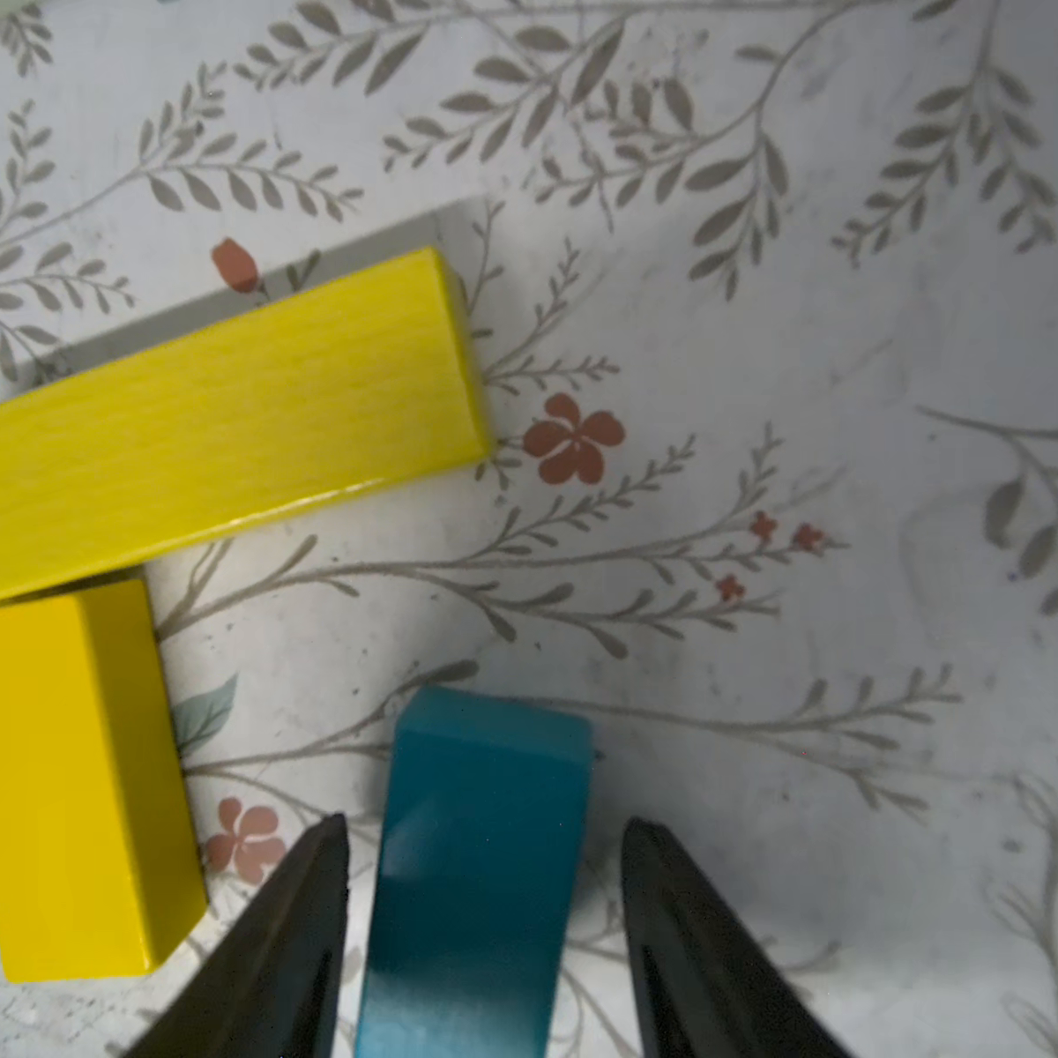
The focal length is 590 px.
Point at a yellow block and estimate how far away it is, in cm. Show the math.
Location: (50, 670)
Edges: (36, 601), (113, 975)
Apparent span = √((113 − 36)² + (975 − 601)²) = 382 px
Real span ≈ 6.0 cm
Depth = focal length × real span ÷ apparent span = 590 × 6.0 ÷ 382 = 9.3 cm
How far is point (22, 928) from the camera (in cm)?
10.1
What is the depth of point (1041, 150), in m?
0.083
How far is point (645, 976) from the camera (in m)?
0.086
